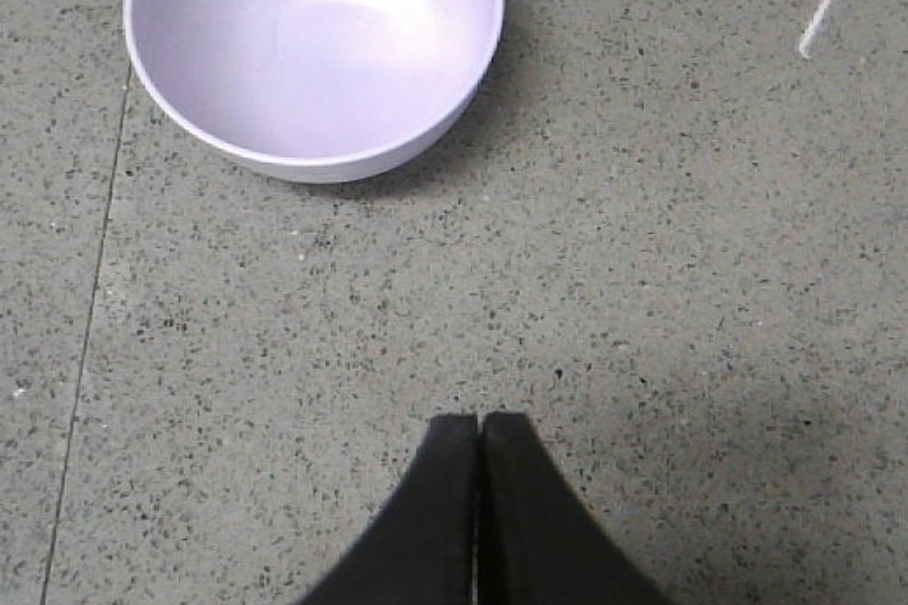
How far above or below the gripper's pointing line is the bowl at <314, 9> in the wrist camera image, in mm?
Answer: 39 up
How much lateral travel brings the tool tip in line with the bowl at <314, 9>, in mm?
Answer: 66 to the left
What is the forward (approach-axis) distance from the jaw tips to the bowl at <314, 9>, in mm?
Answer: 270
